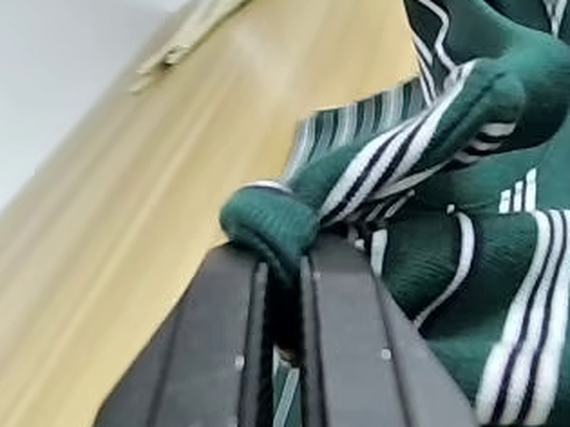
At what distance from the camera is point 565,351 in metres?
0.11

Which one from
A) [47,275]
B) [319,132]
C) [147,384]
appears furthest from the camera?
[47,275]

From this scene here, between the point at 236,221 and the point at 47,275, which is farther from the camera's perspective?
the point at 47,275

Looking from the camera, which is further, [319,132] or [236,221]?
[319,132]

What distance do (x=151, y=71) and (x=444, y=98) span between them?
811 mm

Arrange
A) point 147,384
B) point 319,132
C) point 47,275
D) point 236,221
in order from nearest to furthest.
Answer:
1. point 147,384
2. point 236,221
3. point 319,132
4. point 47,275

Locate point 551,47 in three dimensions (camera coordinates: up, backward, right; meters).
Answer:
(0.035, -0.114, 0.056)

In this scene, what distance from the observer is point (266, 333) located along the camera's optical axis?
0.07 m

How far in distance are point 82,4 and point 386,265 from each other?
1010 mm

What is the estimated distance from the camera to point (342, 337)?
0.07m

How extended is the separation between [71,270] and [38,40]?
572 mm

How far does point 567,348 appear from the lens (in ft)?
0.35

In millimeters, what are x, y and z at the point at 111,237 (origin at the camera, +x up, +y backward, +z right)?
(-21, -467, -149)

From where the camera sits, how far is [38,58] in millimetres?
876

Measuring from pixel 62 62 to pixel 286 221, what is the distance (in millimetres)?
940

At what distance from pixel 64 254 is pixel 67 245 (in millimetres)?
13

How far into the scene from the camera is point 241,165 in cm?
40.8

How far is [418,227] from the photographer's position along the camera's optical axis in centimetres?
10.9

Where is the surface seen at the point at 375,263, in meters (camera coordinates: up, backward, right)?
(-0.009, -0.105, 0.017)

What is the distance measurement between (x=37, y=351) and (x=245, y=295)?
374mm

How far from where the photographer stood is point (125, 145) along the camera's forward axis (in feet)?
2.13

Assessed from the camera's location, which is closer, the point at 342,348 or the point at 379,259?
the point at 342,348

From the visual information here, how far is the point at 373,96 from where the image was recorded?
34.5 cm
